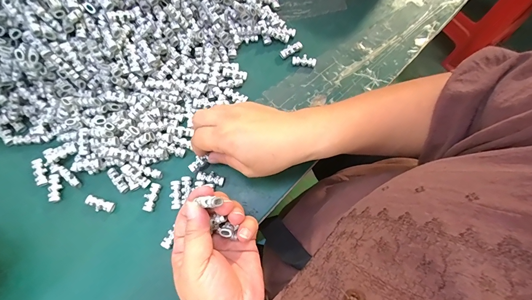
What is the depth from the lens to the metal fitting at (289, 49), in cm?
36.4
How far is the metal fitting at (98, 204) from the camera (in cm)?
30.4
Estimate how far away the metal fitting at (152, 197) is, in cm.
30.6
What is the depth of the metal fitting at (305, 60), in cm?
36.1
